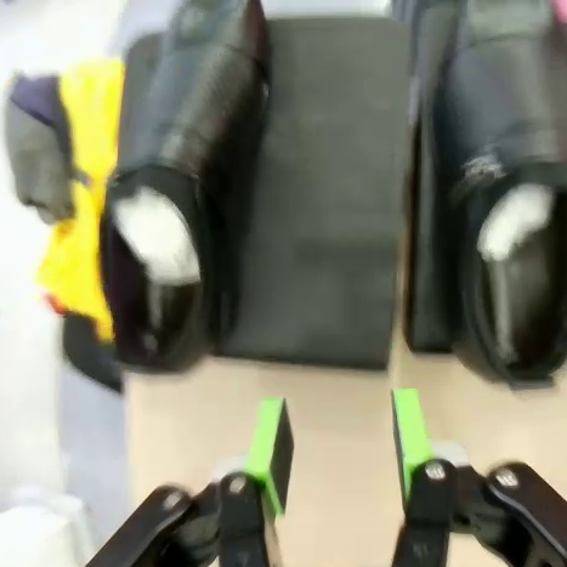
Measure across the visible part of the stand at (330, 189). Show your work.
True span ~ 9.9 cm
Endpoints: (255, 180), (401, 199)
Span in the image = sqrt((401 - 255)**2 + (199 - 180)**2) = 147 px
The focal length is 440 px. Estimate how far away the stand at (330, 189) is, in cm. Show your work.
Distance = focal length * true span / span in the image = 440 * 9.9 / 147 = 29.6 cm
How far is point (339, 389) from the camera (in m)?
0.374
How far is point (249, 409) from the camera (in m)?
0.382
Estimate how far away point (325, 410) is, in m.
0.375
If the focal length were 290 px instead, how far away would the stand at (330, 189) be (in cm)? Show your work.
Distance = focal length * true span / span in the image = 290 * 9.9 / 147 = 19.5 cm
